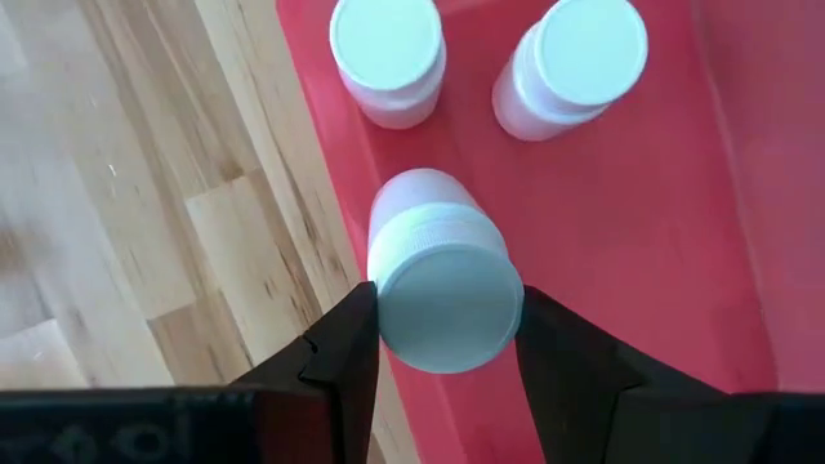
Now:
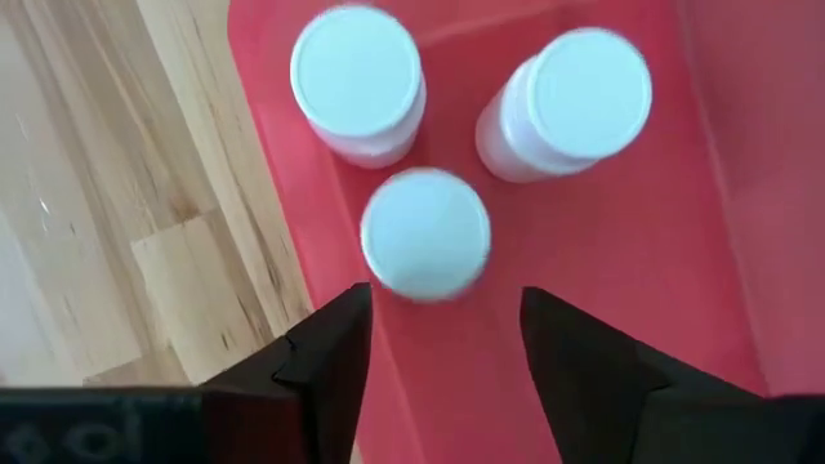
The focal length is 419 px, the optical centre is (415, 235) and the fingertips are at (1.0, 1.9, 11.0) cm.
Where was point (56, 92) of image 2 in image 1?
[121, 70]
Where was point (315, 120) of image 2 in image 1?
[351, 74]
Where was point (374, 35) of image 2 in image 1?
[401, 2]
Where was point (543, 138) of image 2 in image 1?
[551, 89]
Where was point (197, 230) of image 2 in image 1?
[242, 188]
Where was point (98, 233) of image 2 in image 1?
[157, 193]
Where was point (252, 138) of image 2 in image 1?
[292, 102]
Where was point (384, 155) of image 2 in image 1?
[410, 113]
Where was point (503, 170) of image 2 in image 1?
[518, 129]
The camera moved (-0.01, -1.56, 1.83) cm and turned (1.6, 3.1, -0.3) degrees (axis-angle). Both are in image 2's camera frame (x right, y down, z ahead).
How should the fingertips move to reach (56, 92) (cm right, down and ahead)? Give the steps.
In image 1: (121, 70)
Lens distortion: small
With the camera's turn undone = (121, 70) rotated by (-1.6, -3.1, 0.3) degrees = (90, 75)
Parallax in x = 90 - 56 = 34 px
Pixels from centre = 90 - 415 = -325 px
Depth = (focal length * move right - pixels from centre * move ahead) / parallax = (419 * (-0.01) - (-325) * 1.83) / 34 = (-4.19 - (-594.75)) / 34 = 590.56 / 34 = 17.4 cm
Right of the camera: about -15.1 cm
Down from the camera: about -6.0 cm
From the fingertips = (right, down, depth) - fingertips = (-15.1, -6.0, 17.4) - (1.0, 1.9, 11.0) = (-16.1, -7.9, 6.4) cm
If I closed now, would that point be between the fingertips? no
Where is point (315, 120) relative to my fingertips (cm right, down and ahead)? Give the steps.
In image 1: (351, 74)
Lens distortion: small
With the camera's turn undone = (351, 74) rotated by (-1.6, -3.1, 0.3) degrees = (329, 85)
Parallax in y = 85 - 120 = -35 px
Pixels from centre = 85 - 235 = -150 px
Depth = (focal length * move down - pixels from centre * move ahead) / parallax = (419 * (-1.56) - (-150) * 1.83) / (-35) = (-653.64 - (-274.5)) / (-35) = -379.14 / (-35) = 10.8 cm
Right of the camera = (x - centre x) * depth / focal length = (315 - 415) * 10.8 / 419 = -2.6 cm
Down from the camera = (y - centre y) * depth / focal length = (120 - 235) * 10.8 / 419 = -3.0 cm
From the fingertips = (right, down, depth) - fingertips = (-2.6, -3.0, 10.8) - (1.0, 1.9, 11.0) = (-3.6, -4.9, -0.2) cm
If I closed now, would that point be between the fingertips? no
